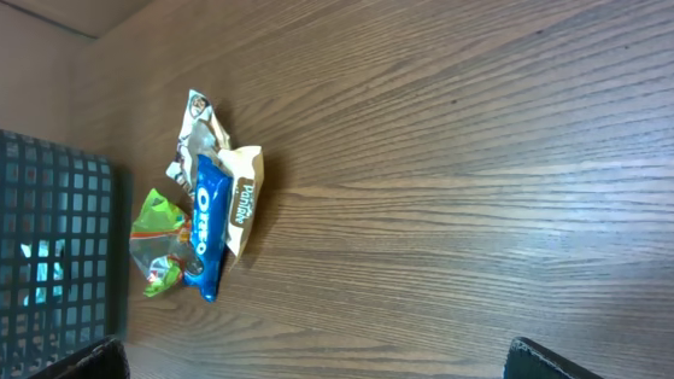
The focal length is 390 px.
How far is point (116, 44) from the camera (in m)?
0.796
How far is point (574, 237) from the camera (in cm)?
29.5
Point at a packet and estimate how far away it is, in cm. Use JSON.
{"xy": [214, 181], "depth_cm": 46.6}
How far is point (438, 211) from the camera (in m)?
0.362
